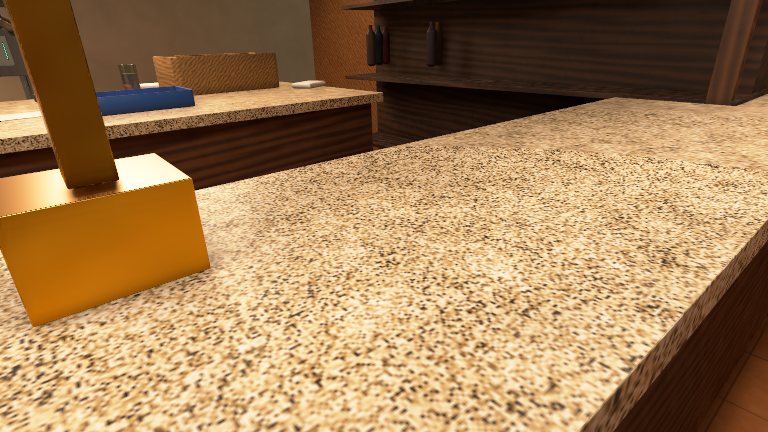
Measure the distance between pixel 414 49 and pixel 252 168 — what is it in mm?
1704

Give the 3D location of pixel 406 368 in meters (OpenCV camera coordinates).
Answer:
(0.019, 0.131, 0.363)

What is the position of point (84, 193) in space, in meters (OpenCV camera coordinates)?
(-0.315, -0.024, 0.446)

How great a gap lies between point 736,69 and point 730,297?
1005 millimetres

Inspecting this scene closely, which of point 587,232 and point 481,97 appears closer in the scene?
point 587,232

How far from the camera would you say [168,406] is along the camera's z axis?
0.33 meters

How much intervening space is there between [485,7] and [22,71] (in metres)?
2.87

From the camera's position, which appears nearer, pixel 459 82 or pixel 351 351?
pixel 351 351

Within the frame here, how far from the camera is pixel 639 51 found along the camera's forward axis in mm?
2032

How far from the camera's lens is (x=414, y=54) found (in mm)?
3160

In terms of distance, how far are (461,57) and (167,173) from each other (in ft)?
8.72

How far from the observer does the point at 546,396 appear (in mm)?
330

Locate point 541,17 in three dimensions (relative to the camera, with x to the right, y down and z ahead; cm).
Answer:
(87.6, -110.4, 235.3)

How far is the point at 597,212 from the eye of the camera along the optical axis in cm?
67.0

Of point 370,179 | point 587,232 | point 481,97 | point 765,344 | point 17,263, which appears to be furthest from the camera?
point 481,97

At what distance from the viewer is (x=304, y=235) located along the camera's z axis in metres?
0.62

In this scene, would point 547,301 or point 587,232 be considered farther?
point 587,232

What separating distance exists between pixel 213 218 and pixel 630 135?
43.22 inches

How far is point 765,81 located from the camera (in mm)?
1856

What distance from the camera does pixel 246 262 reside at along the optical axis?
1.795 ft

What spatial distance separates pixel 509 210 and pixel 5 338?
25.57 inches

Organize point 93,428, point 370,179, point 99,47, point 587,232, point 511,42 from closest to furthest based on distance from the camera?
point 93,428
point 587,232
point 370,179
point 511,42
point 99,47

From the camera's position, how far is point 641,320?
414 millimetres
